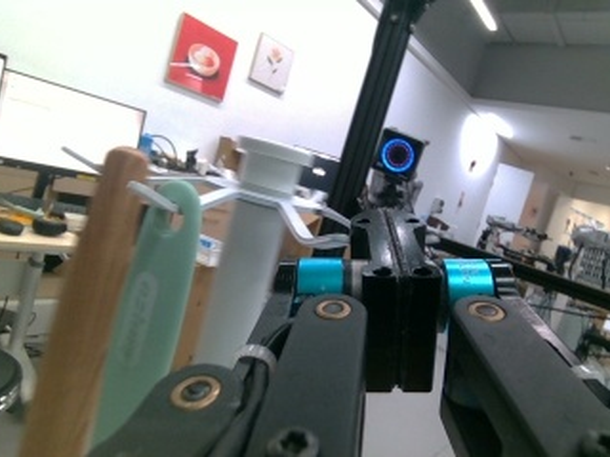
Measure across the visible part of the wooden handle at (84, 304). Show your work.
Real size: about 1.3 cm
Opposite edges: (62, 299), (115, 311)
Size in pixels = sqrt((115 - 62)^2 + (311 - 299)^2) = 54 px
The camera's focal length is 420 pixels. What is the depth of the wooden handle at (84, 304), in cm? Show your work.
Depth = focal length * real size / size in pixels = 420 * 1.3 / 54 = 10.1 cm
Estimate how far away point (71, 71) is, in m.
2.412
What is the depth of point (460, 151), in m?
5.841
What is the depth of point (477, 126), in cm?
597.2
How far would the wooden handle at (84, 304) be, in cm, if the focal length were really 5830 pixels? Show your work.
Depth = focal length * real size / size in pixels = 5830 * 1.3 / 54 = 140.4 cm
